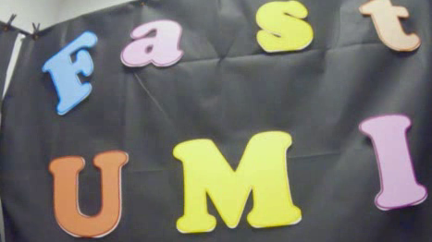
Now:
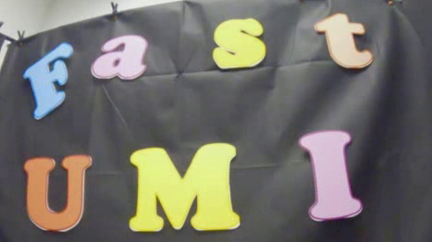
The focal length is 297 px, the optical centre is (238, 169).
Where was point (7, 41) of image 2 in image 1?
[21, 34]
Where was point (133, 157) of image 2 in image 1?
[176, 150]
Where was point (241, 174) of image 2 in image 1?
[299, 163]
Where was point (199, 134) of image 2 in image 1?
[249, 122]
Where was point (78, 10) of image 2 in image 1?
[95, 2]
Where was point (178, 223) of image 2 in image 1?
[232, 221]
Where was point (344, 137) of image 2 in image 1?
[404, 121]
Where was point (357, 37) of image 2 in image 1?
[403, 20]
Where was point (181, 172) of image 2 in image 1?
[233, 164]
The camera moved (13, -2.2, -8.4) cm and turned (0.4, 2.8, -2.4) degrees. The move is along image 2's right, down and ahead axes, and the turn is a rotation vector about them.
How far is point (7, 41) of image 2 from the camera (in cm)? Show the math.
Same point in image 1: (21, 34)
Lens distortion: too large to triangulate
Depth ≈ 104.6 cm
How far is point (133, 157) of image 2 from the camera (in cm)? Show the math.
Same point in image 1: (176, 150)
Lens distortion: too large to triangulate
Depth ≈ 99.0 cm
